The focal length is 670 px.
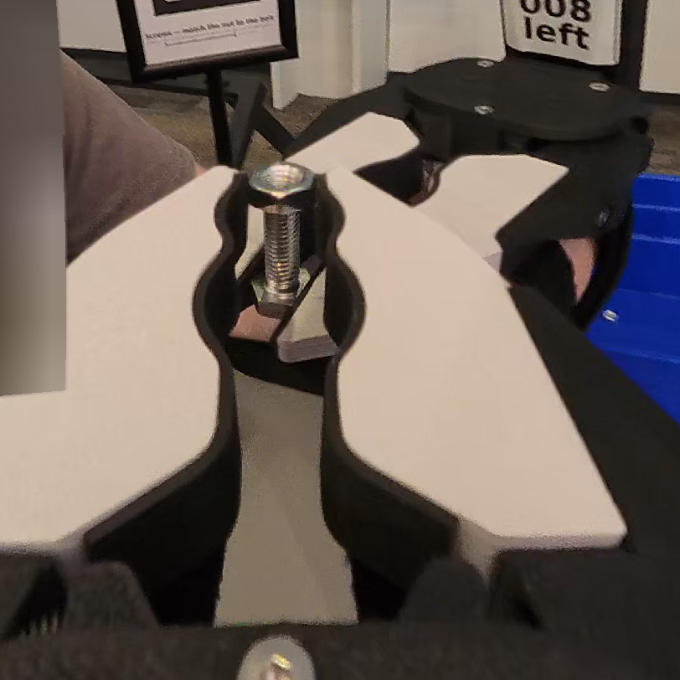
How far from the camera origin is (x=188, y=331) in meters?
0.088

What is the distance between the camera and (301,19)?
8.733 feet

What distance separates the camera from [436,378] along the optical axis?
0.278 feet

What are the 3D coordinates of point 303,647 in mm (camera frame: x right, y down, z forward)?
(-3, 23, 58)

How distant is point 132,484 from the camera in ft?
0.234

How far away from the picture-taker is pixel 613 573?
69 millimetres

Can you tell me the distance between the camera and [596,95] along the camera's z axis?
0.681 feet

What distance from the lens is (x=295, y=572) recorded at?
0.399 metres

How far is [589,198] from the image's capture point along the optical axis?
171 millimetres

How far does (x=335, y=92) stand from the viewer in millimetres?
2844
